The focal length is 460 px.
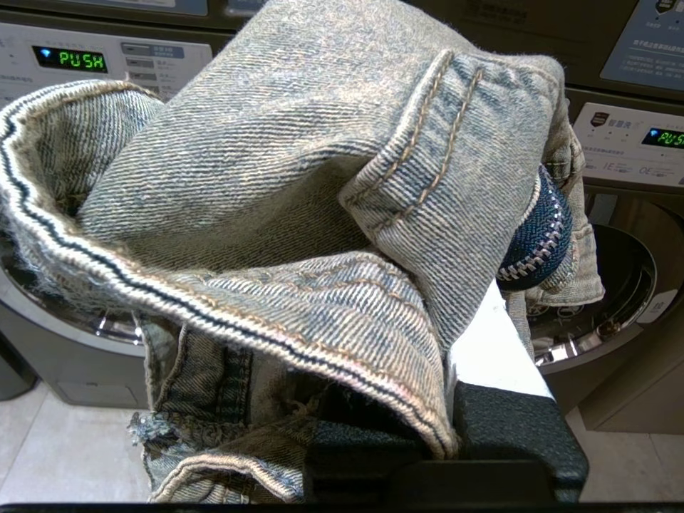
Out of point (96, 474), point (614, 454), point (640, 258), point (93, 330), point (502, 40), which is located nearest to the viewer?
point (502, 40)

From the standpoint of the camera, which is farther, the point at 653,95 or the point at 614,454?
the point at 614,454

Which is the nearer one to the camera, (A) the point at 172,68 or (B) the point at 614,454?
(A) the point at 172,68

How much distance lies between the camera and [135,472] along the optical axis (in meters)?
1.13

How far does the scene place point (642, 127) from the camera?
21.54 inches

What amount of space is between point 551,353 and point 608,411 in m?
0.43

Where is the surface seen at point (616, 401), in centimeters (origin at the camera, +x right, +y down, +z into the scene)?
(72.9, 38.5, 118.5)

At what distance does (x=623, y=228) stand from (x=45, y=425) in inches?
52.73

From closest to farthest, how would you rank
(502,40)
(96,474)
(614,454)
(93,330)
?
(502,40) → (93,330) → (96,474) → (614,454)

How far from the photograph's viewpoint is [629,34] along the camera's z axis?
1.531 feet

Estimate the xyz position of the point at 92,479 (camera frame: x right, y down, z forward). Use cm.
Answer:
(-57.2, 51.6, 112.2)

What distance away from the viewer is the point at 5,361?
1114mm

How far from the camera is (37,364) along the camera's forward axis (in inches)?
41.13

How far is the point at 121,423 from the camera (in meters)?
1.21

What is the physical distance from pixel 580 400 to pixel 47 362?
1.26 metres

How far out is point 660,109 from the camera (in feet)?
1.73

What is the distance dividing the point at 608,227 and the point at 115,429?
1.19 meters

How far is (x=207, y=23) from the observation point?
50.0 centimetres

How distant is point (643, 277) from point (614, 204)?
0.24 metres

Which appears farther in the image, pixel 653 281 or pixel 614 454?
pixel 614 454

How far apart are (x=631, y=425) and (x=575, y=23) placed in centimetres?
124.8

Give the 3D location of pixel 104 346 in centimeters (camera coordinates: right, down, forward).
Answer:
(-46.7, 17.8, 96.2)

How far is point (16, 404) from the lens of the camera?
1.22m
